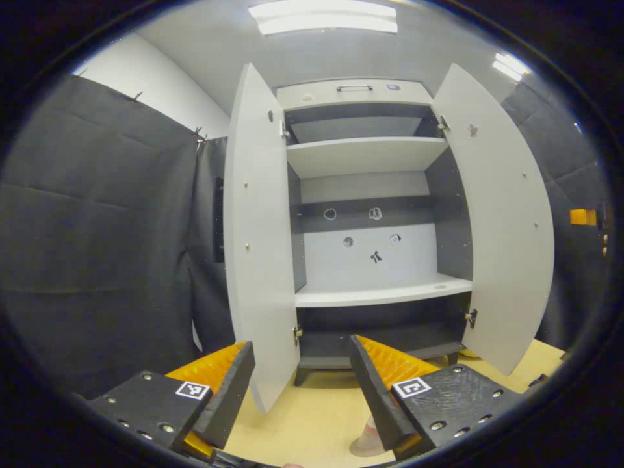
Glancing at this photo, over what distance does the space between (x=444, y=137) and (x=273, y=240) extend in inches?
24.08

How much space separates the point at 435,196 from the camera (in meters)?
0.657

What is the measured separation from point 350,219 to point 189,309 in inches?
37.24

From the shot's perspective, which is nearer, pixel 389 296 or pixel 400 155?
pixel 389 296

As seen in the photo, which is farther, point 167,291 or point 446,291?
point 167,291

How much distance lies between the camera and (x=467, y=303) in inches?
16.79

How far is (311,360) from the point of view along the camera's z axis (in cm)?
46.2

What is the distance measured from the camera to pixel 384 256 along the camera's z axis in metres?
0.728

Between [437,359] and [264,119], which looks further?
[437,359]

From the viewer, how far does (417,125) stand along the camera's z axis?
23.92 inches

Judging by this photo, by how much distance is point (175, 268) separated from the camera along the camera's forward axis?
0.878 meters

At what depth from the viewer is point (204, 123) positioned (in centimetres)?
184.5

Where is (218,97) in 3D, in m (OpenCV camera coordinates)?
(-1.200, -2.102, 1.995)

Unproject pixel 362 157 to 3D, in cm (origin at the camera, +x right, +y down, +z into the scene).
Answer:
(16.7, -28.1, 62.3)

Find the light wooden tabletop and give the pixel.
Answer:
(301, 422)

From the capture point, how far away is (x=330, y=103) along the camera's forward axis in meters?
0.526

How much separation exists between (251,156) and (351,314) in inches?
25.44

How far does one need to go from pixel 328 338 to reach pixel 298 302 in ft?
0.755
